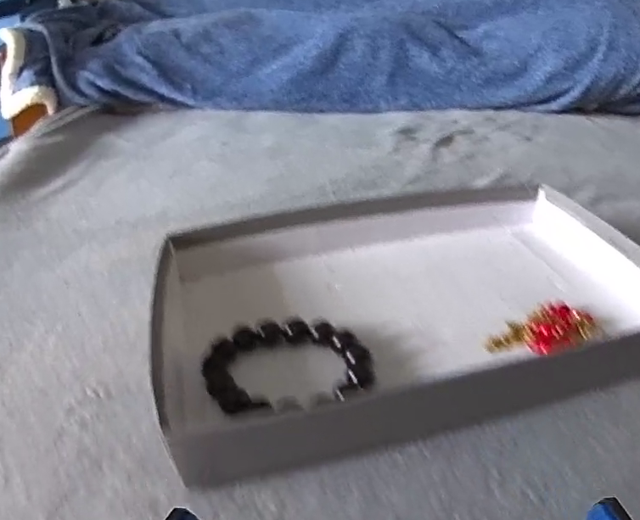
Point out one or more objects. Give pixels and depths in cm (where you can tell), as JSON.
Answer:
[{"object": "grey cover", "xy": [58, 321], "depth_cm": 32.9}, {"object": "black bead bracelet", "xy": [287, 365]}, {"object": "grey tray", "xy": [448, 416], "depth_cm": 21.3}, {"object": "blue blanket", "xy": [380, 41], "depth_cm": 90.8}]

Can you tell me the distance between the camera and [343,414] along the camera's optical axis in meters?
0.197

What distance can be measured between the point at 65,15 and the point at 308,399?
1.082 metres

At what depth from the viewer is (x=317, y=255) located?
375 millimetres

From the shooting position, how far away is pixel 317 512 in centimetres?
18.8

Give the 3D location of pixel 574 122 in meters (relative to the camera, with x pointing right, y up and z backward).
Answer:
(0.426, 0.259, -0.817)

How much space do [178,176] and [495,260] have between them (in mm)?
364

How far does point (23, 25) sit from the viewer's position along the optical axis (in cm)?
83.1

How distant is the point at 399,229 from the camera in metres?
0.383

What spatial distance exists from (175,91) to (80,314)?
680 mm

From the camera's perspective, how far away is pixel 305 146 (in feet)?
2.083

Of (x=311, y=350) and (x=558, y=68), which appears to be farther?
(x=558, y=68)

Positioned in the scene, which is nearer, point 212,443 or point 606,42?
point 212,443

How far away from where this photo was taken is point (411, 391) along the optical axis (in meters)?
0.199

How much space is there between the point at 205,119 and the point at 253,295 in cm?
58.9

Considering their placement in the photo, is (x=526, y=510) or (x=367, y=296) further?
(x=367, y=296)

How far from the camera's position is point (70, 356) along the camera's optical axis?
29.3 centimetres

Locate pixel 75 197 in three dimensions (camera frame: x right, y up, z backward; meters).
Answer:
(-0.276, 0.082, -0.547)
